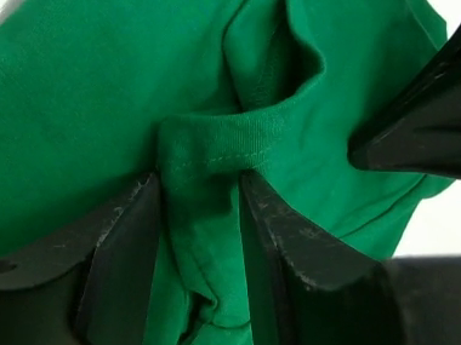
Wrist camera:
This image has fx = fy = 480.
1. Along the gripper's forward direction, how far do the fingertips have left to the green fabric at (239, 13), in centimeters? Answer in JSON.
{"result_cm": 4.6}
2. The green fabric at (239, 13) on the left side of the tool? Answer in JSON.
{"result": false}
